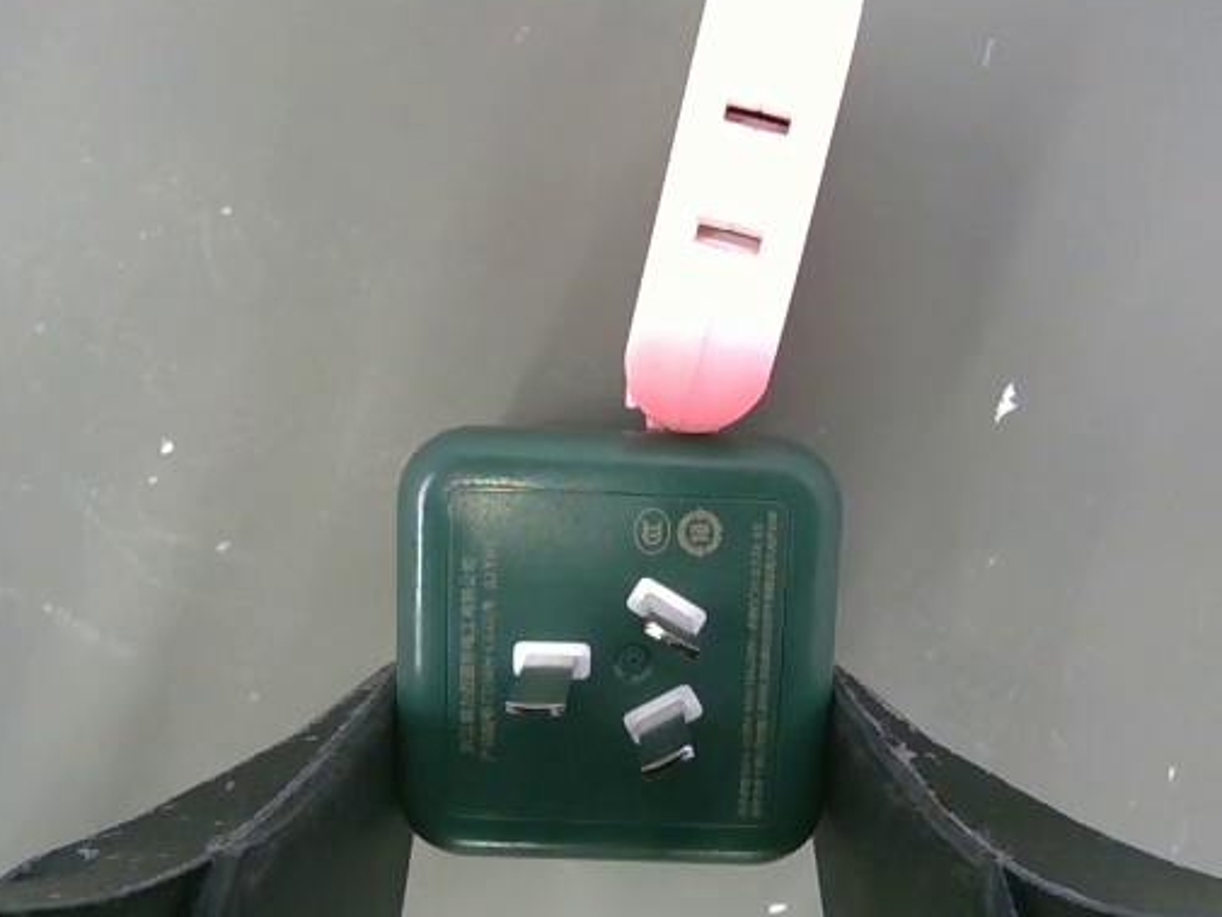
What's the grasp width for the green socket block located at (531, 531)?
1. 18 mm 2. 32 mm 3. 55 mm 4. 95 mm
3
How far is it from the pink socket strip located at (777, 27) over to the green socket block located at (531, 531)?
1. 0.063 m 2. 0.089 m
1
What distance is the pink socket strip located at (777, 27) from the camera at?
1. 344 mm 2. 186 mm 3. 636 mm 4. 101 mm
4
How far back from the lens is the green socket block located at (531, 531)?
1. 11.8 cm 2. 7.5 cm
1
